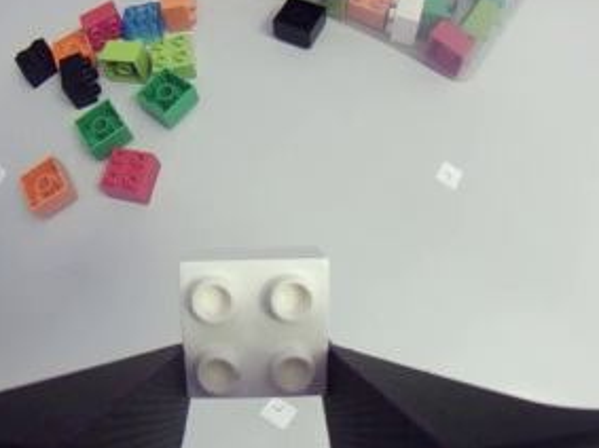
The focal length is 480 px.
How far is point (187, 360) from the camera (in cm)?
9.7
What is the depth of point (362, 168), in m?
0.32
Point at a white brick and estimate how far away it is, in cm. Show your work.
Position in the image: (263, 326)
Opposite edges: (180, 324), (327, 324)
Span in the image = 327 - 180 = 147 px
Physical span ~ 3.0 cm
Depth = focal length * physical span / span in the image = 480 * 3.0 / 147 = 9.8 cm
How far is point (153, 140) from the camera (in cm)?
34.3
